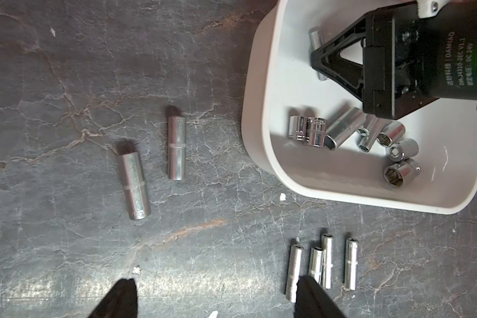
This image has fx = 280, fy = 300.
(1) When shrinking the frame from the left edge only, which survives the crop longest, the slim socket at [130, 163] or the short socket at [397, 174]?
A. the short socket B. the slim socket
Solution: A
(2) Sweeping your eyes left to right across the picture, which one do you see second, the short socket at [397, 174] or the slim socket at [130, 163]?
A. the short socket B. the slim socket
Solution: A
